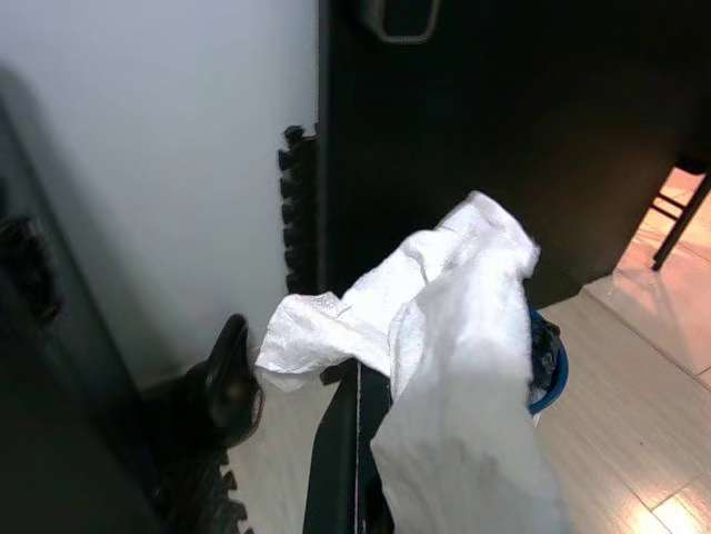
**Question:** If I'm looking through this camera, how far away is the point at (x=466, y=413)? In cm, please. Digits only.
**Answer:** 12.2

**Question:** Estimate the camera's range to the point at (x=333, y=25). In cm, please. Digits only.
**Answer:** 52.2

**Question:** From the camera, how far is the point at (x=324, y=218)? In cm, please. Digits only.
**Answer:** 72.6

